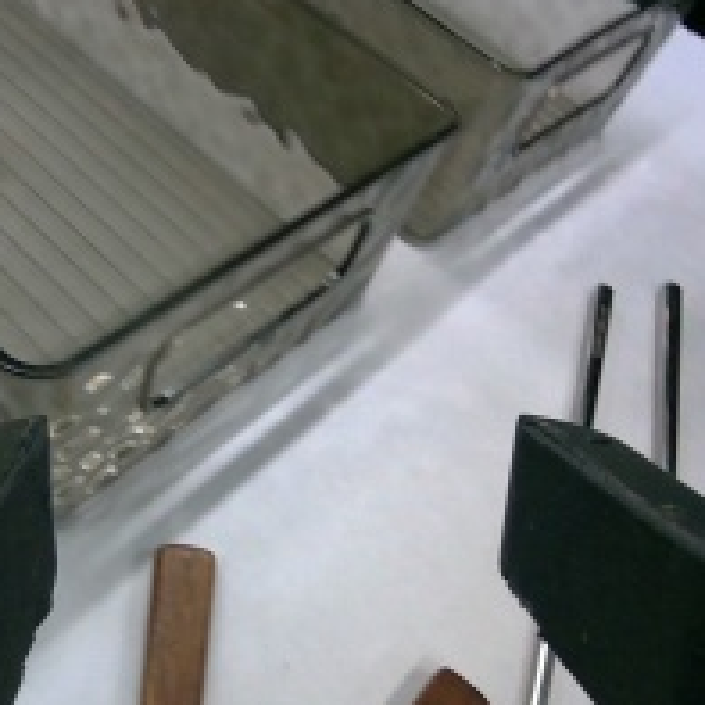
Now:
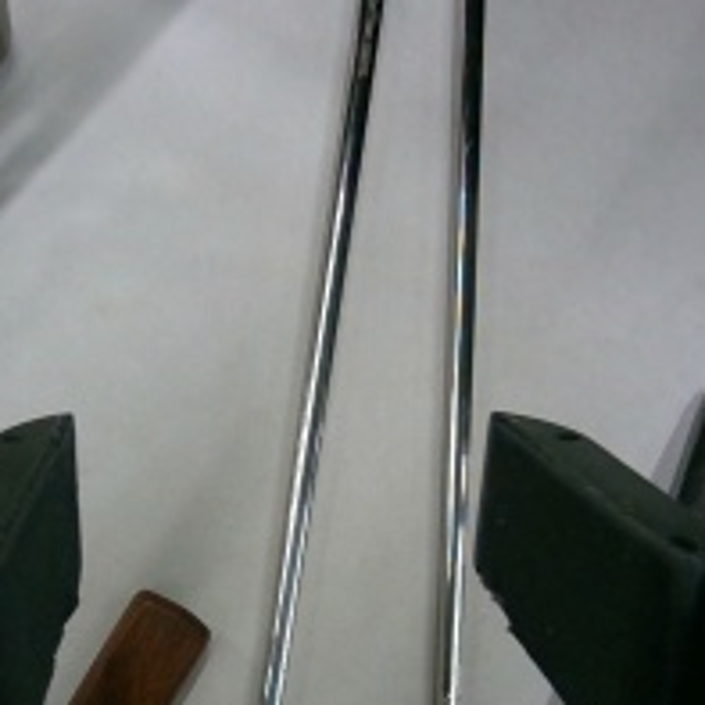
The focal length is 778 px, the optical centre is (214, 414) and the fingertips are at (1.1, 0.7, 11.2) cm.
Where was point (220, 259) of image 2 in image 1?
[494, 457]
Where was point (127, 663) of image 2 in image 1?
out of view
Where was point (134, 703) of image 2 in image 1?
out of view
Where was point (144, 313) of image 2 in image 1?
[443, 483]
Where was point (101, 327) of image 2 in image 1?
[414, 486]
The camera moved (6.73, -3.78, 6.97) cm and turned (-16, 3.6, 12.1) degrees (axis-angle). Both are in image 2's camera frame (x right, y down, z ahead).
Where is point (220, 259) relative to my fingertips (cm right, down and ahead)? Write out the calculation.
Same point in image 1: (494, 457)
Lens distortion: small
With the camera's turn undone = (494, 457) rotated by (16, -3.6, -12.1) degrees = (428, 183)
Disparity in x = 428 − 220 = 208 px
Pixels from centre = 428 − 214 = 214 px
Depth = (focal length × move right − pixels from centre × move ahead) / disparity = (778 × 6.73 − 214 × 6.97) / 208 = (5235.94 − 1491.58) / 208 = 3744.36 / 208 = 18.0 cm
Right of the camera = (x − centre x) × depth / focal length = (220 − 214) × 18.0 / 778 = 0.1 cm
Down from the camera = (y − centre y) × depth / focal length = (259 − 414) × 18.0 / 778 = -3.6 cm
Offset = (right, down, depth) − fingertips = (0.1, -3.6, 18.0) − (1.1, 0.7, 11.2) = (-1.0, -4.3, 6.8) cm
If I closed now, would that point be between the fingertips? no
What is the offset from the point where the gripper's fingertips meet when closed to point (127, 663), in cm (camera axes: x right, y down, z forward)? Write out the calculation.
Same point in image 1: out of view, so can't triangulate
Depth ≈ 13.8 cm
Right of the camera = (x − centre x) × depth / focal length = (127 − 214) × 13.8 / 778 = -1.5 cm
Down from the camera = (y − centre y) × depth / focal length = (663 − 414) × 13.8 / 778 = 4.4 cm
Offset = (right, down, depth) − fingertips = (-1.5, 4.4, 13.8) − (1.1, 0.7, 11.2) = (-2.6, 3.7, 2.6) cm
If I closed now, would that point be between the fingertips? no
